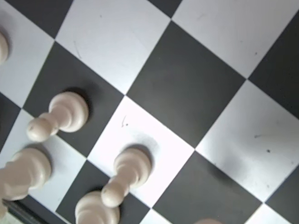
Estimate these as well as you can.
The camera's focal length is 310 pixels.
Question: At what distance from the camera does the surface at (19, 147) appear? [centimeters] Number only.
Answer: 15.7

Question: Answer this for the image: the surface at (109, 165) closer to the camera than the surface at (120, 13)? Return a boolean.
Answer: False

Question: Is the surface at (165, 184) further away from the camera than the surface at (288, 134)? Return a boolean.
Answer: True

